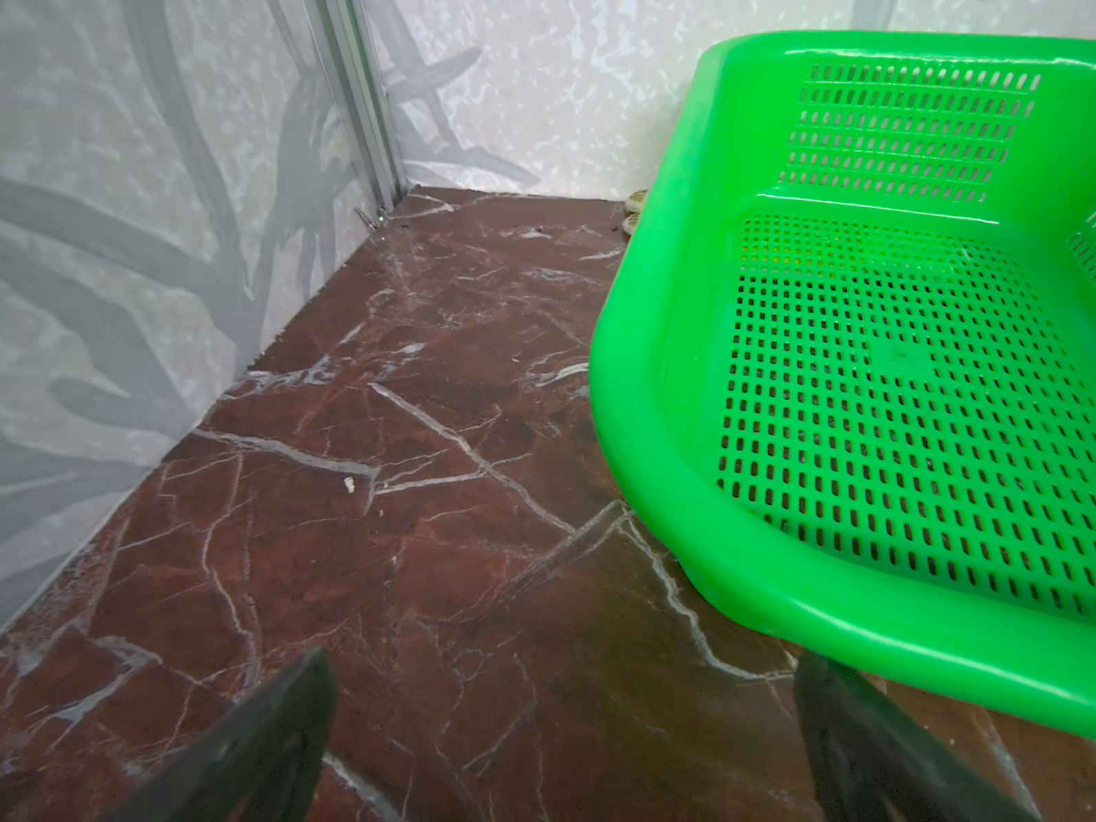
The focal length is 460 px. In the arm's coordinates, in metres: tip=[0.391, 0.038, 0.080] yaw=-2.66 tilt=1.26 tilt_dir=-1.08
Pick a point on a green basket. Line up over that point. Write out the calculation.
Green basket: pixel (910, 355)
Where the gripper would land: (569, 749)
Offset right in the picture ≈ 0.182 m
Offset up in the picture ≈ 0.159 m
Picture right, in the arm's axes = (cos(yaw), sin(yaw)) = (cos(-2.66), sin(-2.66)) = (-0.886, -0.463)
Picture up, in the arm's axes = (-sin(yaw), cos(yaw)) = (0.463, -0.886)
Move = offset right · picture right + offset up · picture up = 0.182 · (-0.886, -0.463) + 0.159 · (0.463, -0.886) = (-0.088, -0.225) m
Goal = tip + move = (0.391, 0.038) + (-0.088, -0.225) = (0.303, -0.187) m
Length of the move = √((-0.088)² + (-0.225)²) = 0.242 m
Lined up to begin with (within 0.02 m)? 0.242 ≥ 0.02, so no
